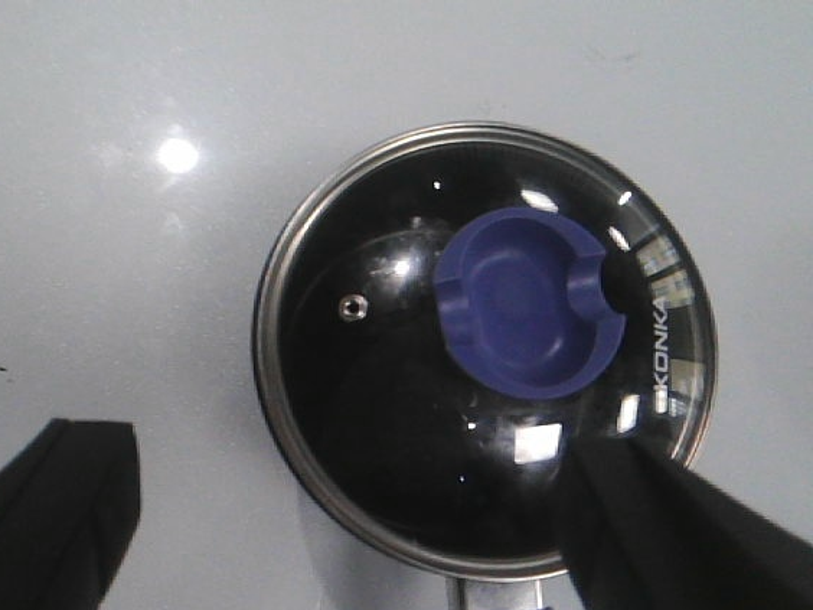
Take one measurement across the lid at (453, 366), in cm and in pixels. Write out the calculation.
Actual size ~ 17.2 cm
Endpoints: (308, 488), (650, 202)
Apparent size = sqrt((650 - 308)**2 + (488 - 202)**2) = 446 px
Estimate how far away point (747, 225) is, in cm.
38.7
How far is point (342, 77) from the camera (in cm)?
38.8
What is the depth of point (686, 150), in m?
0.40
